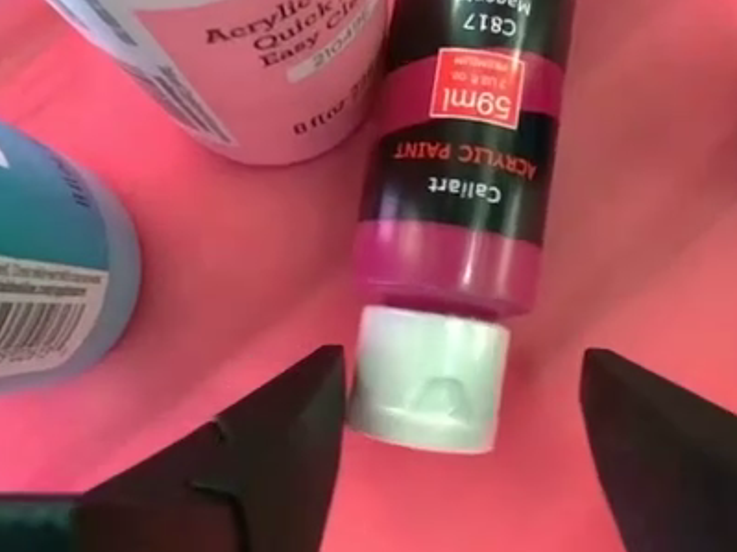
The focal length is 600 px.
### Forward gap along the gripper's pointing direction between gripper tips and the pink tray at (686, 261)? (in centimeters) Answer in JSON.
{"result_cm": 2.6}

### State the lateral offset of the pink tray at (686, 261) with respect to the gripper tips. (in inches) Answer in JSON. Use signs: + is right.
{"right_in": 1.9}

